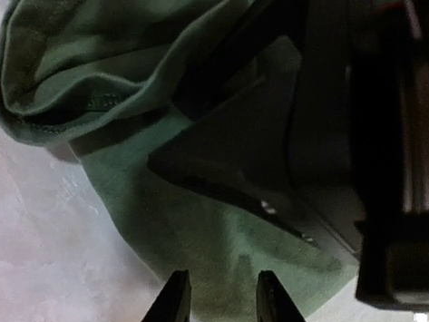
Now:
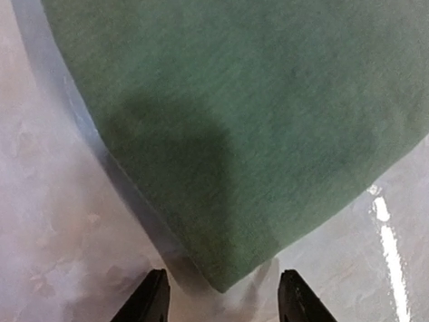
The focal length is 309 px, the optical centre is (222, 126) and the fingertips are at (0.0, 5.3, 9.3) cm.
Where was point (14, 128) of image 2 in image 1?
[80, 266]
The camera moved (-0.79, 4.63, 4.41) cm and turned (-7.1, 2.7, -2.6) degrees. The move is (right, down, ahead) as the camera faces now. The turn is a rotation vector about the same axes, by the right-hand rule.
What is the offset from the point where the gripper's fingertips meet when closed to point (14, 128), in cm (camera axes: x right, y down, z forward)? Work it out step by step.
Same point in image 1: (80, 266)
Lens distortion: too large to triangulate
Depth by eye ≈ 8.4 cm
Right of the camera ≈ -6.7 cm
Down from the camera ≈ 0.1 cm
Offset = (right, down, depth) - fingertips = (-6.7, 0.1, 8.4) - (0.0, 5.3, 9.3) = (-6.7, -5.2, -0.9) cm
Is that point where the fingertips would close? no
